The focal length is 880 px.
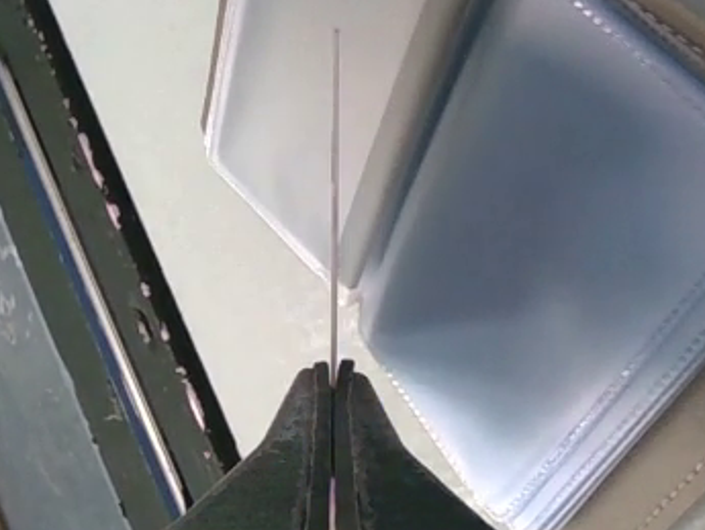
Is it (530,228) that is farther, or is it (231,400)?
(231,400)

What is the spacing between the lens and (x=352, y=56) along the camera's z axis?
181 millimetres

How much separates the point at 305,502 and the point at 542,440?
8.7 cm

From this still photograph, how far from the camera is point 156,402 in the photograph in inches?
13.68

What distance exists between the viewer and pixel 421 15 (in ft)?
0.538

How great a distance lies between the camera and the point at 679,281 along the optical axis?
13.5cm

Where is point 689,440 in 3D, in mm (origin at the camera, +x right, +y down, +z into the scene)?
(55, 29, 143)

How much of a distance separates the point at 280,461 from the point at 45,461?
442 mm

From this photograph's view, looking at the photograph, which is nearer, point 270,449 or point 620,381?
point 270,449

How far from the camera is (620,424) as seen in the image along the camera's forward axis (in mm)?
149

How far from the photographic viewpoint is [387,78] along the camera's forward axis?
0.175 m

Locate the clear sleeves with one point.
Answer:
(614,185)

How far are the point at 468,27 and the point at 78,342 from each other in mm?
281

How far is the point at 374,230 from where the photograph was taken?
0.631ft

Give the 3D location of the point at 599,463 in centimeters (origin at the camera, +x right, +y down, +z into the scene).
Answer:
(4.4, 3.5, 15.6)

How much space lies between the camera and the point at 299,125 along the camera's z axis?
0.201m

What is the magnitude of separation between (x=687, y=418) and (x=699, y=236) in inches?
1.22

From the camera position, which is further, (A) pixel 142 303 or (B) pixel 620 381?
(A) pixel 142 303
